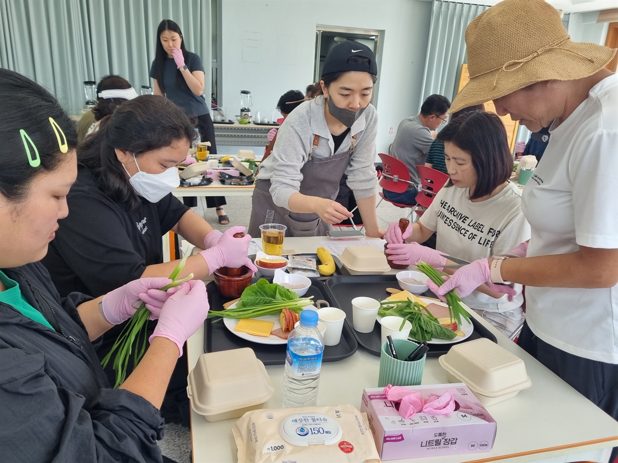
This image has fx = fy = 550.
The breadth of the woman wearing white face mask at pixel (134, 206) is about 45 cm.
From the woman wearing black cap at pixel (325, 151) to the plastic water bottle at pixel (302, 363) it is 94 cm.
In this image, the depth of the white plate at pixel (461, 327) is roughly 121 cm.
